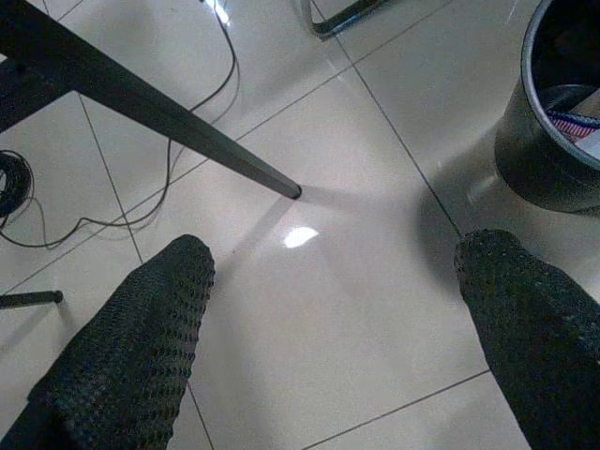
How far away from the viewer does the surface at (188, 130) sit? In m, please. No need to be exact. Close to 0.35 m.
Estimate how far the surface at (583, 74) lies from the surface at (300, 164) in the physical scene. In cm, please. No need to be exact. Around 47 cm, point to point.
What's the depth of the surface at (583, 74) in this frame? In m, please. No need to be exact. Roughly 0.58 m.
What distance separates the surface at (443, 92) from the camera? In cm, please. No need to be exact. Close to 67 cm.
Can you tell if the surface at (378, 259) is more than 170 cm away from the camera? no
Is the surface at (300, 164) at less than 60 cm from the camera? no
